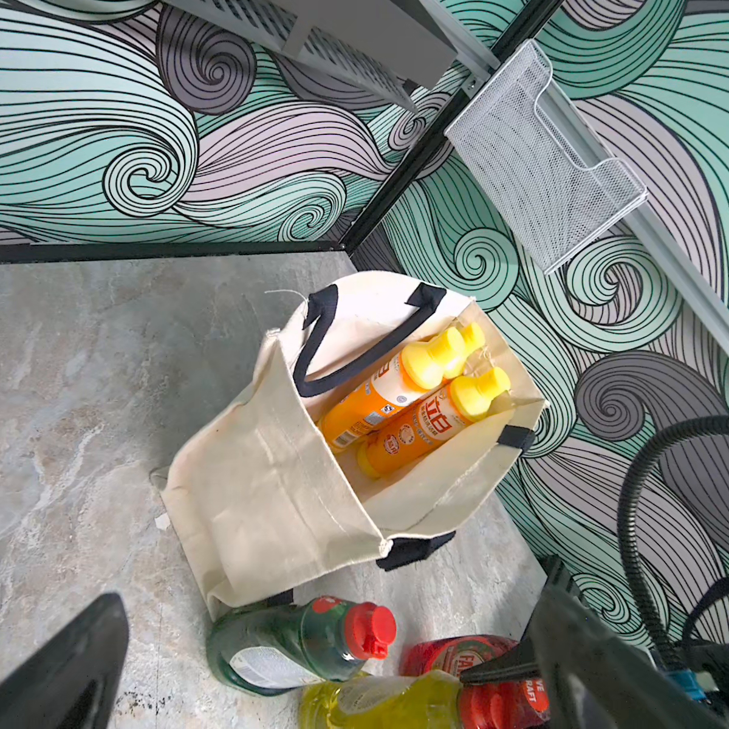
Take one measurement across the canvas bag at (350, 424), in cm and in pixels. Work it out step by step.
Actual size: about 41.0 cm
Edges: (166, 505), (513, 354)
Size in pixels = sqrt((513 - 166)^2 + (505 - 354)^2) = 378 px
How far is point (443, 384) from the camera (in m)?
0.497
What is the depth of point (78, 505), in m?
0.374
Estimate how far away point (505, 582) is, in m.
0.666
